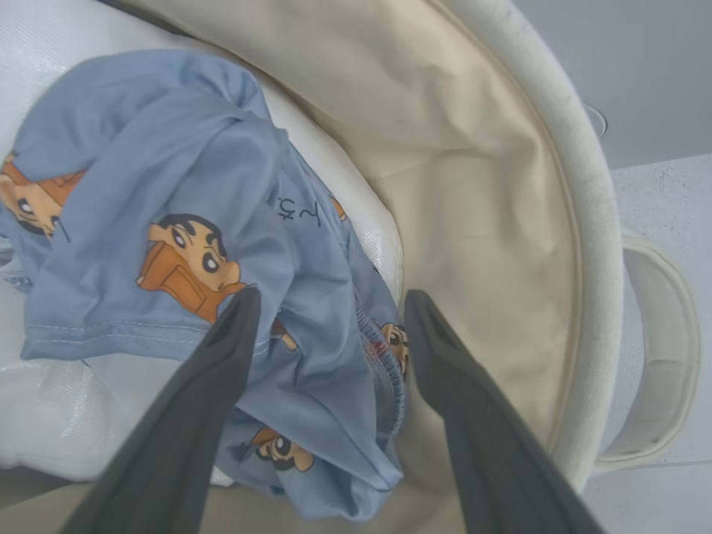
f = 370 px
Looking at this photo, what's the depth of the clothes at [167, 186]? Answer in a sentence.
It's 145 mm away.
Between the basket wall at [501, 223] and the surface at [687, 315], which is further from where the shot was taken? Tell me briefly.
the surface at [687, 315]
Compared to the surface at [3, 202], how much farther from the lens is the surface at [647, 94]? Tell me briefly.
Something like 42 mm.
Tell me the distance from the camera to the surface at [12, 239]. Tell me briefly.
Roughly 151 mm.
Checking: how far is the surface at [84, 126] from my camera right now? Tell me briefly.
Maybe 146 mm.
